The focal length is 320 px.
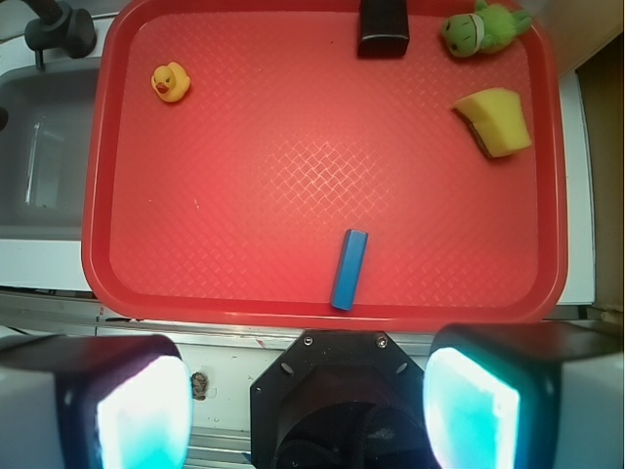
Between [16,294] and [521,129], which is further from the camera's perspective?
[16,294]

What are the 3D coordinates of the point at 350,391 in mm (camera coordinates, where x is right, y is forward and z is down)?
(35, 207, 99)

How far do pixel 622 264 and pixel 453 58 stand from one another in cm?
23.6

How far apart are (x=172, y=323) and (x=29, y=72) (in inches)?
11.99

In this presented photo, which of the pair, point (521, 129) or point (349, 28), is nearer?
point (521, 129)

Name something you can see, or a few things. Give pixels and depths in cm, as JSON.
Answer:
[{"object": "green plush toy", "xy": [479, 28], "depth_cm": 25.0}, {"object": "blue block", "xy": [350, 268], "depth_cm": 25.1}, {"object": "black block", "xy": [382, 28], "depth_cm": 26.2}, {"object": "yellow duck", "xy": [170, 80], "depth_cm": 27.2}, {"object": "yellow sponge", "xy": [496, 120], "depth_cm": 24.8}, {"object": "red tray", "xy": [99, 196], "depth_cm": 27.8}]

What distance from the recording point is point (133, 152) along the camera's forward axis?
0.290m

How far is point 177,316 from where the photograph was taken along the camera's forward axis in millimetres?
269

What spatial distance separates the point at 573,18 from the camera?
229 mm

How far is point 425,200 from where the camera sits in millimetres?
275

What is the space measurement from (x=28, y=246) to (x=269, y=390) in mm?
267

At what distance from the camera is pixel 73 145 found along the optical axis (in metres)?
0.300

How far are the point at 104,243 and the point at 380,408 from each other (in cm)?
26.1

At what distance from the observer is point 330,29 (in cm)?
28.7

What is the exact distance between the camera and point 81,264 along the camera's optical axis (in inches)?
11.47

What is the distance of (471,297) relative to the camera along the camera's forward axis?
10.60 inches

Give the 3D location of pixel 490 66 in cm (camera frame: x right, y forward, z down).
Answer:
(17.7, 27.8, -15.7)
